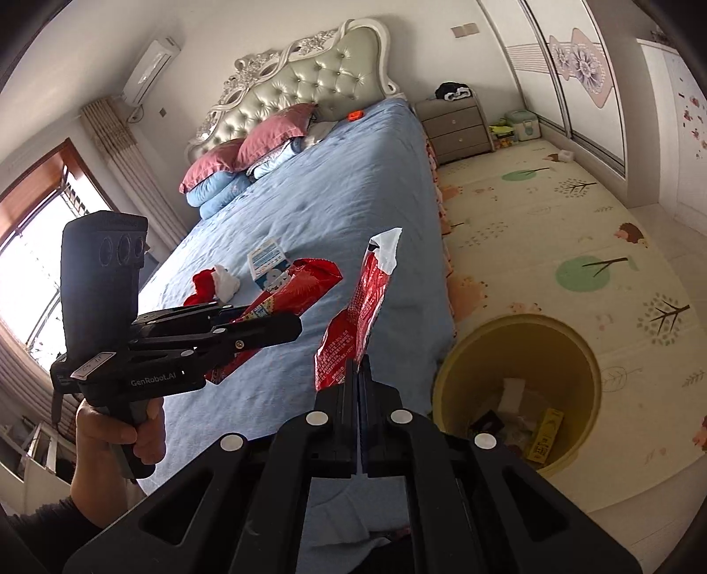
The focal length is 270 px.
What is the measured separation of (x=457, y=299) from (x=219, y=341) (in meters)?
0.82

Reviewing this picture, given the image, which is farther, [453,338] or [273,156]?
[273,156]

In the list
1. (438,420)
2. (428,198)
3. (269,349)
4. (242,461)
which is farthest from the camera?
(428,198)

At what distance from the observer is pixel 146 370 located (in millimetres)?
95

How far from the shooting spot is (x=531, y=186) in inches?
39.98

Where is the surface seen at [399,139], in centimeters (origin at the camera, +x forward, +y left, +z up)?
(76.6, -15.4, 51.2)

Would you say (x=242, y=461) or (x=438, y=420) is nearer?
(x=242, y=461)

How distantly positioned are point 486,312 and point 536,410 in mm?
349

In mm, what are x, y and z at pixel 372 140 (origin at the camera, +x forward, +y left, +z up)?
(757, -65, 497)

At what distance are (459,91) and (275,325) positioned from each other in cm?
178.6

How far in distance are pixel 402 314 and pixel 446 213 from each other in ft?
3.25

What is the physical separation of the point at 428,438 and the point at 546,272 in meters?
0.90

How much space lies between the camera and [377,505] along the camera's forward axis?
0.20m

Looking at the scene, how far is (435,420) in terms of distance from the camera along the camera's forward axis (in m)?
0.37

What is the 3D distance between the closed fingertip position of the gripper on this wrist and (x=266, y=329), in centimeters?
5.6

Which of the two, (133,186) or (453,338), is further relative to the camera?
(133,186)

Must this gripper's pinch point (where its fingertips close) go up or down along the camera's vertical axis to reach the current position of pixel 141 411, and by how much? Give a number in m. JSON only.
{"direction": "down", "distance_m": 0.043}

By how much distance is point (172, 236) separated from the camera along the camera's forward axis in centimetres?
216.0

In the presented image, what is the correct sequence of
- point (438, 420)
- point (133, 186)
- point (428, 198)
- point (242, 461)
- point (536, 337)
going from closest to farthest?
1. point (242, 461)
2. point (438, 420)
3. point (536, 337)
4. point (428, 198)
5. point (133, 186)

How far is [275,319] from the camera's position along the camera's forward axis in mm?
153

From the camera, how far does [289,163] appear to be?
4.695ft

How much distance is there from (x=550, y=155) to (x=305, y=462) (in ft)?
5.88

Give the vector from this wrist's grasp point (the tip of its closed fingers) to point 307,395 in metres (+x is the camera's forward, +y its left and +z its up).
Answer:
(0.082, 0.038, -0.045)

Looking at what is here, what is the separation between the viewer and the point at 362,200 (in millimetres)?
457

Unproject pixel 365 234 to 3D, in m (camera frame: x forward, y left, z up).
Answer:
(0.377, -0.019, 0.089)

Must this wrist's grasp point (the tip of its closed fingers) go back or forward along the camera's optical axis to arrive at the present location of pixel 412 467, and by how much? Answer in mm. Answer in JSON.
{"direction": "back", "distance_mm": 70}

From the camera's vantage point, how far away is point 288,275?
0.579 feet
